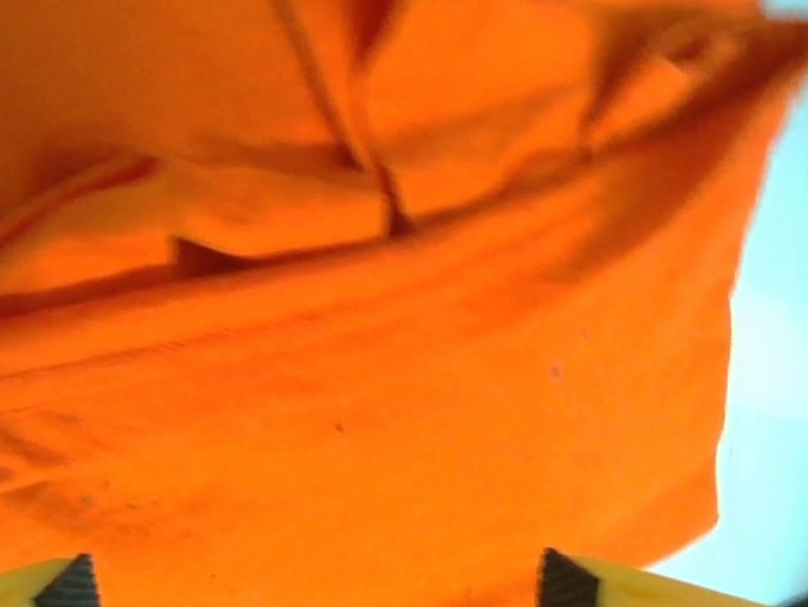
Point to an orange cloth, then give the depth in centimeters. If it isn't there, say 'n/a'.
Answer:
(322, 445), 18.3 centimetres
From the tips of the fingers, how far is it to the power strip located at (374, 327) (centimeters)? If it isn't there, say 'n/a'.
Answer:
n/a
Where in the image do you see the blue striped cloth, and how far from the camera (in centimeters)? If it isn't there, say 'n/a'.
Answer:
n/a
